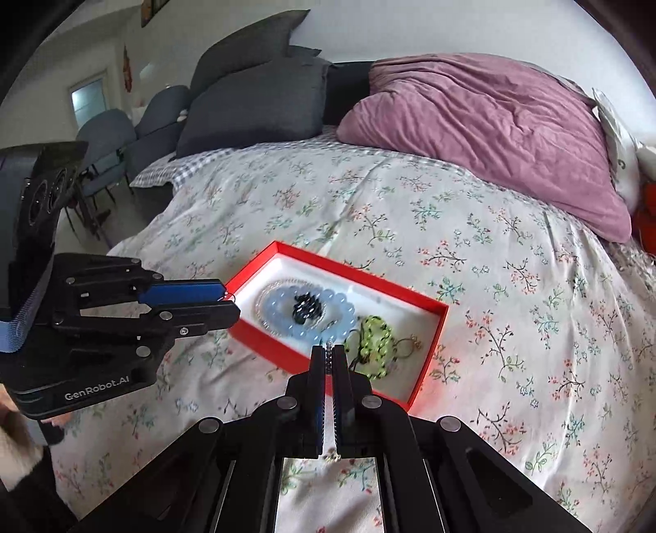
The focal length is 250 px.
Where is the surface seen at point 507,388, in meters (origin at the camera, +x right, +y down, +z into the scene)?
(0.163, 0.091, 0.176)

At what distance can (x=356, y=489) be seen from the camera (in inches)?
5.41

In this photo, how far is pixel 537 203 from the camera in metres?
0.361

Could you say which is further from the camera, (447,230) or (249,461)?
(447,230)

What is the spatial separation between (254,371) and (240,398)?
2.9cm

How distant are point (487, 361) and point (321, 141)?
67.5 cm

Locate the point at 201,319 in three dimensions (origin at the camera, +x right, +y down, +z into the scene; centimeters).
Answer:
(-7.0, 1.7, 12.6)

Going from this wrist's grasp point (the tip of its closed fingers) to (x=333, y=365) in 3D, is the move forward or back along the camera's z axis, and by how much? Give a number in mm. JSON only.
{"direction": "back", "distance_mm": 23}

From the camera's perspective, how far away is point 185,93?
3.069 feet

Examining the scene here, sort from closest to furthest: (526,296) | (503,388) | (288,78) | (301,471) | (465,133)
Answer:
(301,471) → (503,388) → (526,296) → (465,133) → (288,78)

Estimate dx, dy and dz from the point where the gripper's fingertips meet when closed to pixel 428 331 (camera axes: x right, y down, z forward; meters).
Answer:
(0.077, -0.003, 0.059)

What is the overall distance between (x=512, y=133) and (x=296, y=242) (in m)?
0.537

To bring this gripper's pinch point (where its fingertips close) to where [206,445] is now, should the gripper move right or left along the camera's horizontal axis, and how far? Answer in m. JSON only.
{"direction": "left", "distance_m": 0.036}

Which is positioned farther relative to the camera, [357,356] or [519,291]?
[519,291]

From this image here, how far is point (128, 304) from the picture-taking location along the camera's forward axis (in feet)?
0.905

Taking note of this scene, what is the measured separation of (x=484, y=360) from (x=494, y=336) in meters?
0.030

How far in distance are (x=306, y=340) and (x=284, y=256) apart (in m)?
0.100

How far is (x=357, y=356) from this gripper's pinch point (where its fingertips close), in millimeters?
56

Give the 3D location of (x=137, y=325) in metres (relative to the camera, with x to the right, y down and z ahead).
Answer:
(-0.090, 0.017, 0.093)

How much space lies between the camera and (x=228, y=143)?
0.732 meters

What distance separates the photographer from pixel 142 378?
0.079 meters

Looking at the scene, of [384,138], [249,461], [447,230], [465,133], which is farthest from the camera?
[384,138]

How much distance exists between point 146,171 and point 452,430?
4.122ft

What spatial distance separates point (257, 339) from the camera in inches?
7.68

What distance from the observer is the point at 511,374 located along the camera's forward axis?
0.184 meters

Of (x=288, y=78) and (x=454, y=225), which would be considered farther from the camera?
(x=288, y=78)

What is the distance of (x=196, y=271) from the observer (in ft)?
0.994
